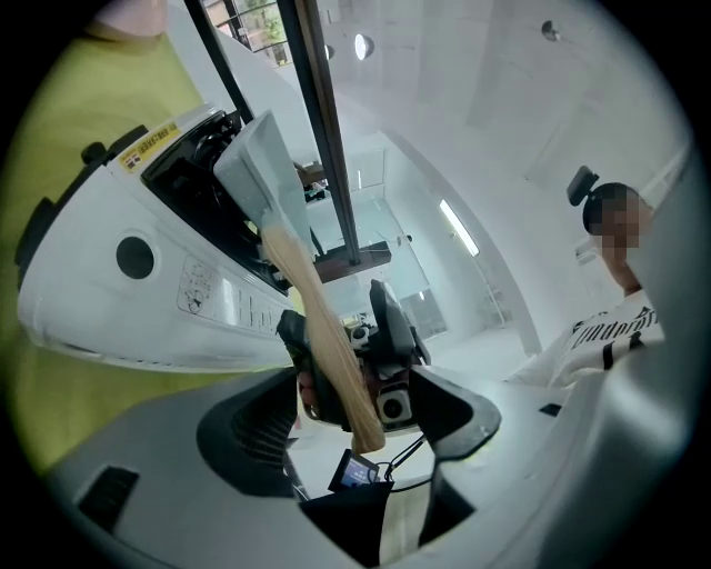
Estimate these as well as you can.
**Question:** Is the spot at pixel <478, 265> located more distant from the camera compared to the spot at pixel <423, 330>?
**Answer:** No.

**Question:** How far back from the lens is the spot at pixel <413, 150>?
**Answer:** 1.76 metres.

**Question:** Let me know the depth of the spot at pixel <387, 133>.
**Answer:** 2.14 metres.

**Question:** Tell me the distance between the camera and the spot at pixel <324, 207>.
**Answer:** 3.99 metres.

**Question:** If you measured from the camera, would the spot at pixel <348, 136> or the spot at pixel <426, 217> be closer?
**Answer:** The spot at pixel <348, 136>.

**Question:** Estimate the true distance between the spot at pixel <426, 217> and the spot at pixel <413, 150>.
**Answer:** 2.15 metres.

